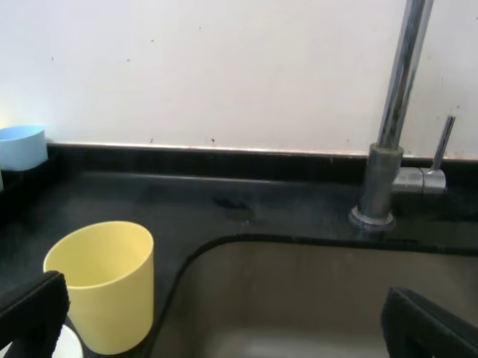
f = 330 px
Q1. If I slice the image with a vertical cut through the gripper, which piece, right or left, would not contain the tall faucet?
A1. left

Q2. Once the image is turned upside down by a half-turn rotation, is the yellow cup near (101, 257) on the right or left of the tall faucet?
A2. right

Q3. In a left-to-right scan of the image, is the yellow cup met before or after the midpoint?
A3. before

